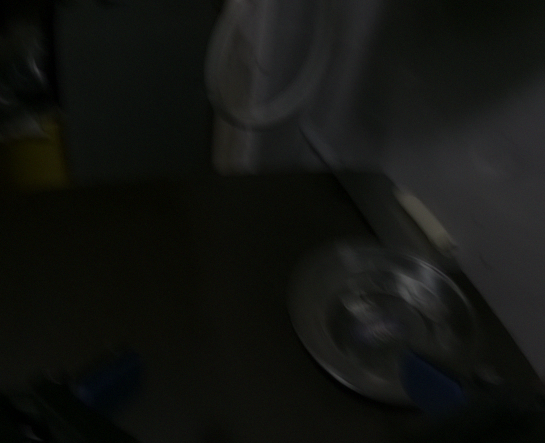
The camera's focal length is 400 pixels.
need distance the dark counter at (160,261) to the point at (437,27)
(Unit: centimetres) Roughly 36.9 centimetres.
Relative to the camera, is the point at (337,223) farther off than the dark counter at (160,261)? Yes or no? Yes.
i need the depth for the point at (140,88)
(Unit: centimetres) Roughly 95.1 centimetres.
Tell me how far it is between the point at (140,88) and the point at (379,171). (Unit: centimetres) Roughly 70.8 centimetres.
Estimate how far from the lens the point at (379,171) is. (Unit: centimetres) Roughly 50.1 centimetres.
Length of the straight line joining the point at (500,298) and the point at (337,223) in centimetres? Roughly 18.1 centimetres.
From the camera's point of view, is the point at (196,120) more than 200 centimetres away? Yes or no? No.
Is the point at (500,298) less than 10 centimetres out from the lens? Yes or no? No.
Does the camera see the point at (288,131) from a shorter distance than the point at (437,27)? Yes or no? No.
